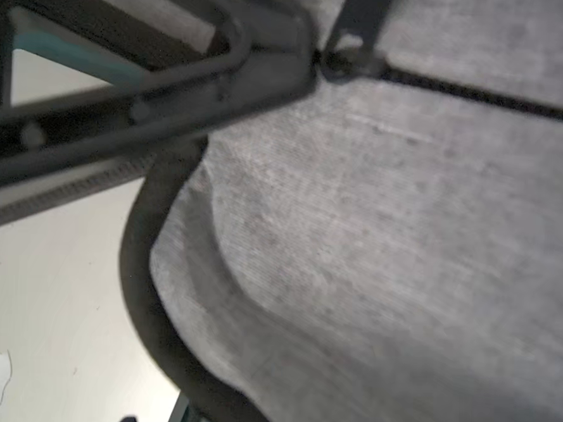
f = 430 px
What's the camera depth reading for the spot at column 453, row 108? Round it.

9 cm

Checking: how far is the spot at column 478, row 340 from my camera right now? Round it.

8 cm

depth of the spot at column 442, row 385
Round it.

8 cm

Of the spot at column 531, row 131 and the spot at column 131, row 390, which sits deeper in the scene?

The spot at column 131, row 390

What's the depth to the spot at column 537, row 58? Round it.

8 cm

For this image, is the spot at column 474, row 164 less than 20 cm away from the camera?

Yes

